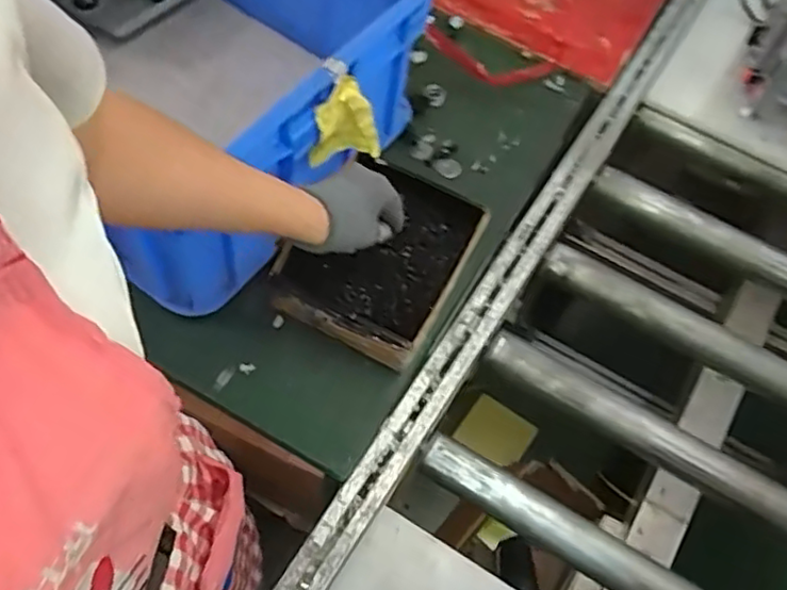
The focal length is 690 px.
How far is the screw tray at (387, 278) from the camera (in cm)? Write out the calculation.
Endpoints: (423, 177), (336, 341)
True size ≈ 19.9 cm
Apparent size = √((423 - 336)² + (341 - 177)²) = 186 px
Distance = focal length × true size / apparent size = 690 × 19.9 / 186 = 73.8 cm
